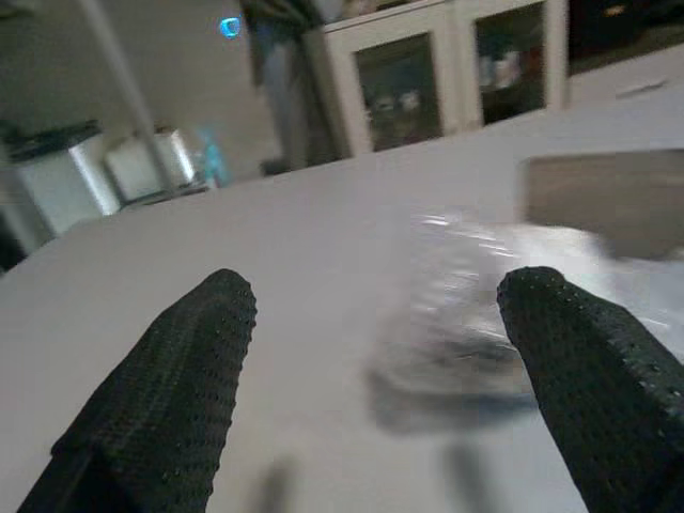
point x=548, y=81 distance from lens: 48.8 inches
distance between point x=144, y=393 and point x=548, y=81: 56.1 inches
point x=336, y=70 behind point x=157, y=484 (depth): 40.9 inches
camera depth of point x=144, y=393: 2.4 inches
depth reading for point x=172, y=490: 2.5 inches
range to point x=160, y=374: 2.5 inches
